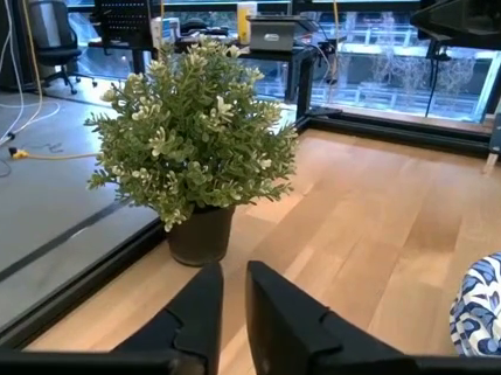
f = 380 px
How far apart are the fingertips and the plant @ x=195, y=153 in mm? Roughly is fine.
208 mm
